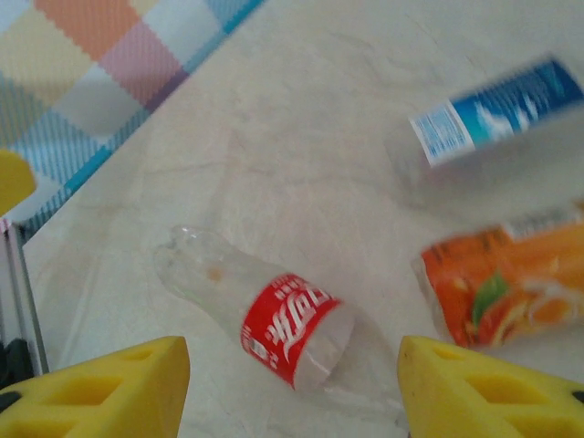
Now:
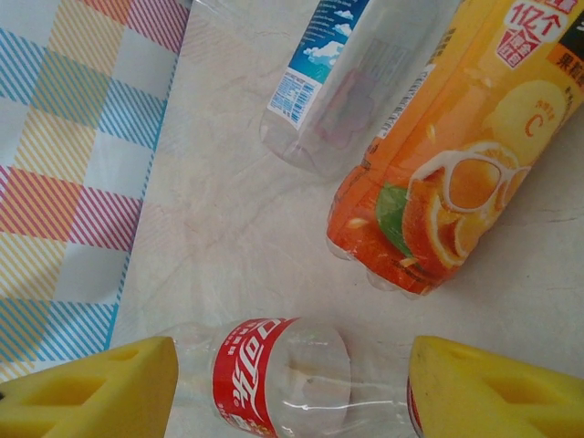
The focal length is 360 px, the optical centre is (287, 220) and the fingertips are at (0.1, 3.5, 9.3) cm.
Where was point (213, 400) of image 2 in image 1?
[242, 319]
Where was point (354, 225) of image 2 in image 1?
[457, 286]
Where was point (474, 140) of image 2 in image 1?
[577, 290]
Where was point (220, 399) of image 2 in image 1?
[251, 324]
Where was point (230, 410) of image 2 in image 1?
[257, 337]
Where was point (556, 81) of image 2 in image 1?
out of view
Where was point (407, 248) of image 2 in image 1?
[478, 321]
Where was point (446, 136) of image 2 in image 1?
[562, 274]
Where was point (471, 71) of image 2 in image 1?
out of view
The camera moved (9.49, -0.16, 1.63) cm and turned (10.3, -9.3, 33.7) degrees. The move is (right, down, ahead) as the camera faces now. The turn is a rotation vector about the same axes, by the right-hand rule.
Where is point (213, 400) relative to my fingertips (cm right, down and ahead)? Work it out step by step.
Same point in image 1: (242, 319)
Lens distortion: small
Without the rotation = (242, 319) rotated by (-10.3, 9.3, -33.7) degrees = (383, 382)
Shift in x = 383 − 213 = 170 px
Pixels from centre = 383 − 287 = 96 px
Depth = (focal length × move right − pixels from centre × move ahead) ÷ shift = (360 × 9.49 − 96 × 1.63) ÷ 170 = (3416.4 − 156.48) ÷ 170 = 3259.92 ÷ 170 = 19.2 cm
Right of the camera = (x − centre x) × depth ÷ focal length = (213 − 287) × 19.2 ÷ 360 = -3.9 cm
Down from the camera = (y − centre y) × depth ÷ focal length = (400 − 220) × 19.2 ÷ 360 = 9.6 cm
Offset = (right, down, depth) − fingertips = (-3.9, 9.6, 19.2) − (0.1, 3.5, 9.3) = (-4.0, 6.1, 9.9) cm
Between the fingers? no
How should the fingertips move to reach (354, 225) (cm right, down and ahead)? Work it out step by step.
Same point in image 1: (457, 286)
Lens distortion: small
Without the rotation = (457, 286) rotated by (-10.3, 9.3, -33.7) degrees = (567, 222)
Shift in x = 567 − 354 = 213 px
Pixels from centre = 567 − 287 = 280 px
Depth = (focal length × move right − pixels from centre × move ahead) ÷ shift = (360 × 9.49 − 280 × 1.63) ÷ 213 = (3416.4 − 456.4) ÷ 213 = 2960 ÷ 213 = 13.9 cm
Right of the camera = (x − centre x) × depth ÷ focal length = (354 − 287) × 13.9 ÷ 360 = 2.6 cm
Down from the camera = (y − centre y) × depth ÷ focal length = (225 − 220) × 13.9 ÷ 360 = 0.2 cm
Offset = (right, down, depth) − fingertips = (2.6, 0.2, 13.9) − (0.1, 3.5, 9.3) = (2.5, -3.3, 4.6) cm
Between the fingers? no
